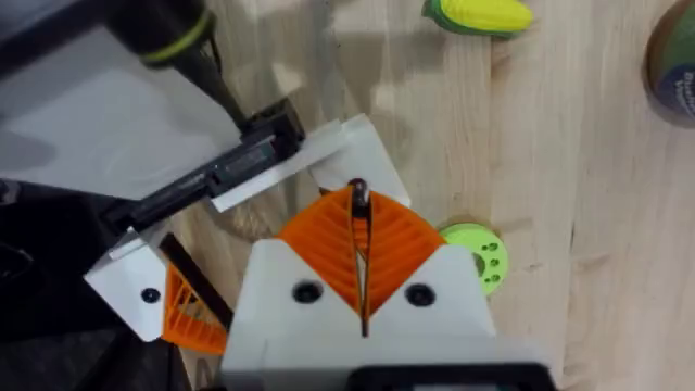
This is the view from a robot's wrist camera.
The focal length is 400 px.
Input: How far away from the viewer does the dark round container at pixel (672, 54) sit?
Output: 13.2 inches.
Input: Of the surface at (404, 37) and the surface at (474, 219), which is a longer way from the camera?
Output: The surface at (474, 219) is further away.
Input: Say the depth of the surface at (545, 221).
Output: Somewhere near 16.5 inches.
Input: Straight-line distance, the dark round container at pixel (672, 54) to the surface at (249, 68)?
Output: About 14.3 inches.
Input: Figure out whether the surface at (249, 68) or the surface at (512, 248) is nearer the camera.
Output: The surface at (249, 68) is closer to the camera.
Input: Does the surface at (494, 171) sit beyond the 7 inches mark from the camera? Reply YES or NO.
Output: YES
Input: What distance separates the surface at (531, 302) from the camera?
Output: Roughly 17.8 inches from the viewpoint.
